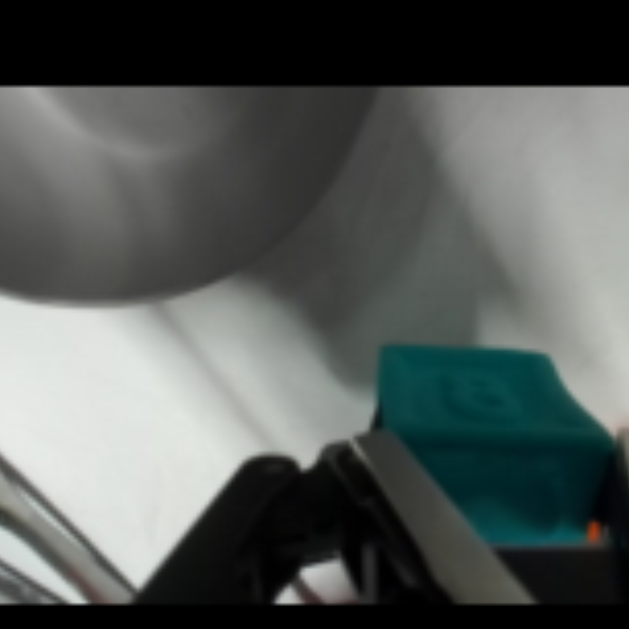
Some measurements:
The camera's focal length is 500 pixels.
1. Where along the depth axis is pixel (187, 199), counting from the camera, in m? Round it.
0.19 m.
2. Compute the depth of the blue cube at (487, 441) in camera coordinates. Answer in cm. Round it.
11 cm.
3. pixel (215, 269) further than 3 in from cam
Yes.
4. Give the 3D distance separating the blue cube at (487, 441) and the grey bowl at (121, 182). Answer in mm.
158 mm.
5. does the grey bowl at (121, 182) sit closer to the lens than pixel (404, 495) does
No.
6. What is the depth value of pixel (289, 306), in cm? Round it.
21 cm.
